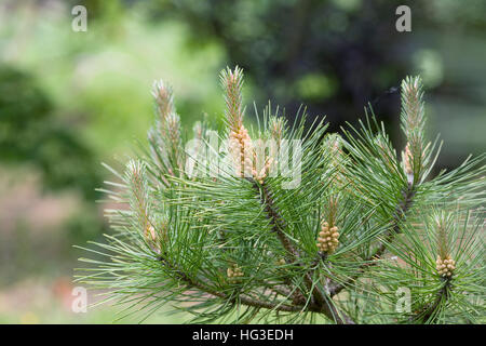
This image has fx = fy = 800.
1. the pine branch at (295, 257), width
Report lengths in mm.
11 millimeters or so.
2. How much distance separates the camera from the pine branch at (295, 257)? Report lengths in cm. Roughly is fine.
Estimated at 98 centimeters.
